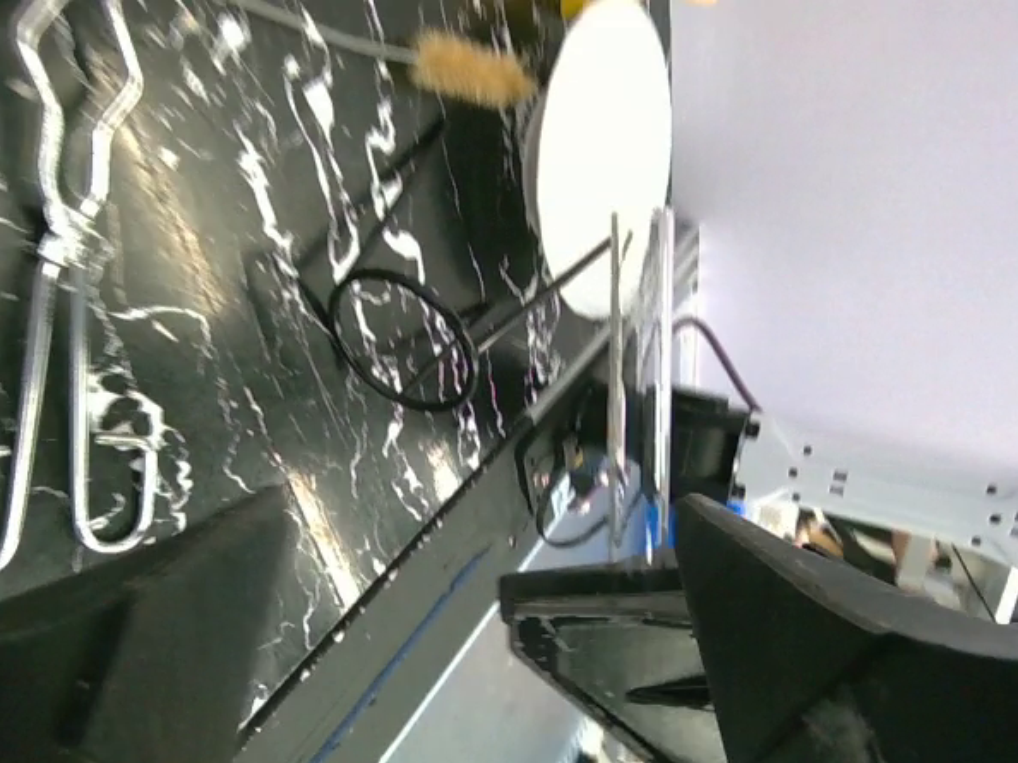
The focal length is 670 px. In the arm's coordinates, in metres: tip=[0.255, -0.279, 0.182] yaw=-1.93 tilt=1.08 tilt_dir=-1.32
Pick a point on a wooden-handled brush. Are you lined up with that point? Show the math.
Wooden-handled brush: at (455, 67)
Spot straight below the gripper: (82, 381)
Error right in the image ≈ 0.197 m
Error up in the image ≈ 0.124 m
Image right, in the arm's axes = (cos(yaw), sin(yaw)) = (cos(-1.93), sin(-1.93)) = (-0.352, -0.936)
Image up, in the arm's axes = (-sin(yaw), cos(yaw)) = (0.936, -0.352)
Move = error right × image right + error up × image up = 0.197 × (-0.352, -0.936) + 0.124 × (0.936, -0.352) = (0.047, -0.228) m
New position = tip + move = (0.255, -0.279) + (0.047, -0.228) = (0.302, -0.507) m
Length of the move = √(0.047² + (-0.228)²) = 0.233 m
Lined up (within 0.02 m)? 0.233 ≥ 0.02, so no
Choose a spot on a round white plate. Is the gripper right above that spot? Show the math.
Round white plate: at (607, 132)
Spot straight below the gripper: (82, 381)
Error right in the image ≈ 0.383 m
Error up in the image ≈ 0.106 m
Image right, in the arm's axes = (cos(yaw), sin(yaw)) = (cos(-1.93), sin(-1.93)) = (-0.352, -0.936)
Image up, in the arm's axes = (-sin(yaw), cos(yaw)) = (0.936, -0.352)
Move = error right × image right + error up × image up = 0.383 × (-0.352, -0.936) + 0.106 × (0.936, -0.352) = (-0.036, -0.396) m
New position = tip + move = (0.255, -0.279) + (-0.036, -0.396) = (0.219, -0.675) m
Length of the move = √((-0.036)² + (-0.396)²) = 0.398 m
Lined up (within 0.02 m)? 0.398 ≥ 0.02, so no
